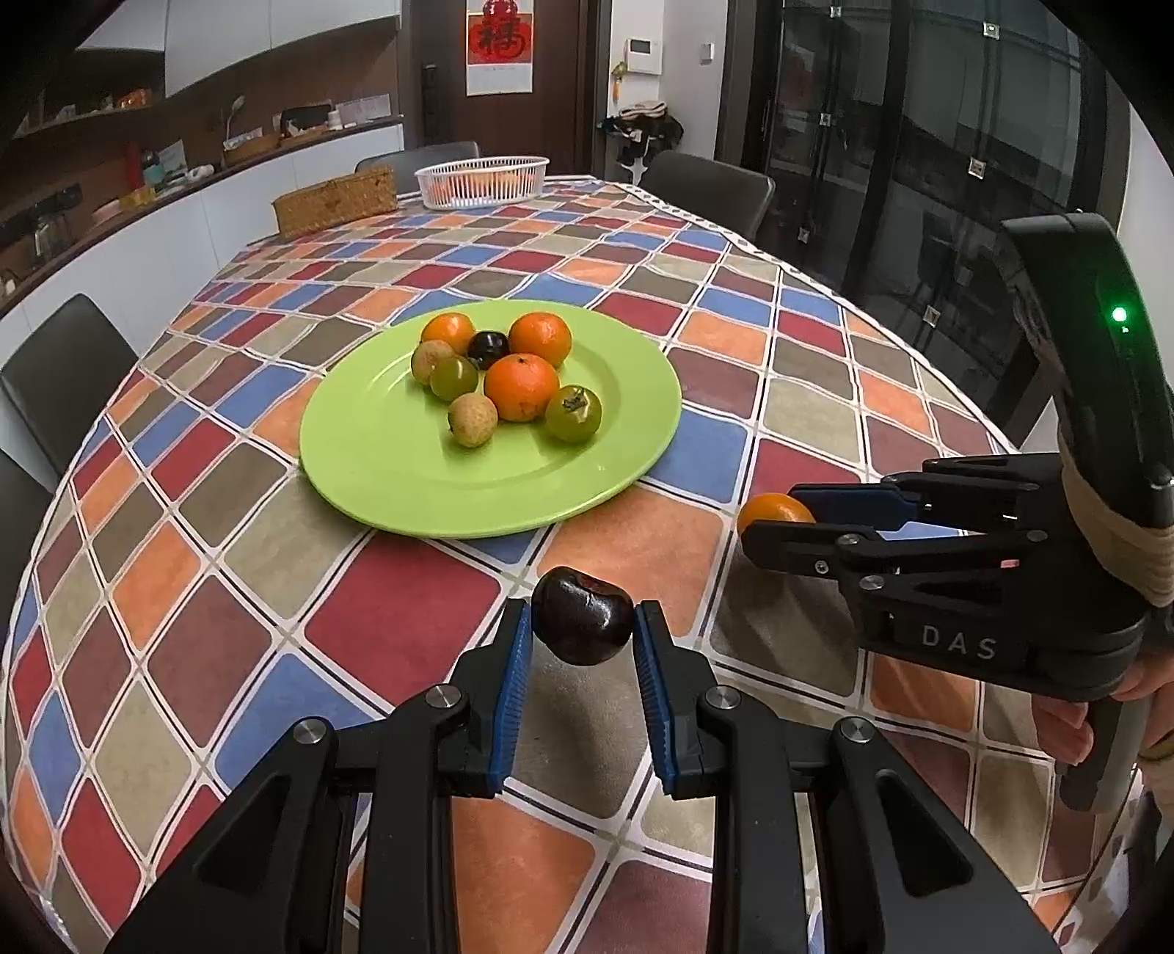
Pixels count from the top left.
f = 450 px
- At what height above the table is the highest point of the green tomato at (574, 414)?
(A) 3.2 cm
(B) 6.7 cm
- A
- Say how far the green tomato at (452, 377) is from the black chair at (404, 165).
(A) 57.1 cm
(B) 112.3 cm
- B
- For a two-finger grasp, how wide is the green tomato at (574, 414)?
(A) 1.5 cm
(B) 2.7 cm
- B
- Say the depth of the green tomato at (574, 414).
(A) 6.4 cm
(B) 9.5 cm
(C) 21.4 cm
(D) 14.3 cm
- C
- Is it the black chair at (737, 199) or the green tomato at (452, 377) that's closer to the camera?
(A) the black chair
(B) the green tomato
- B
